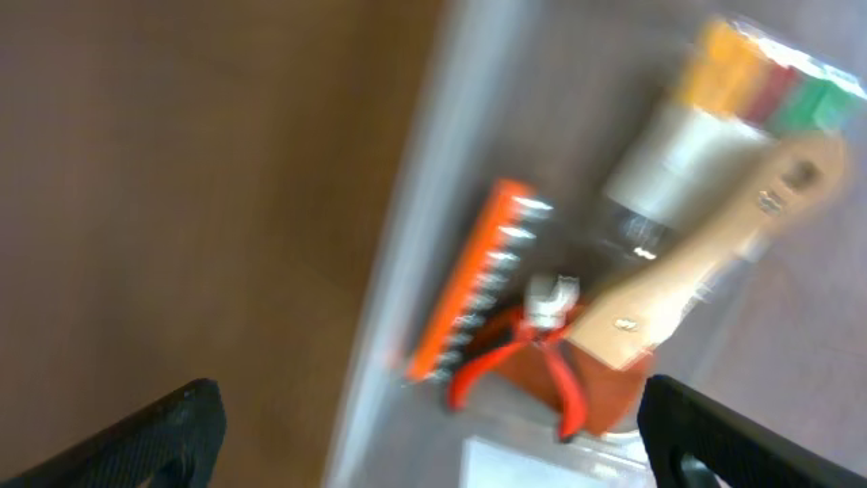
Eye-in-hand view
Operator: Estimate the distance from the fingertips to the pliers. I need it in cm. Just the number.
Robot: 13.3
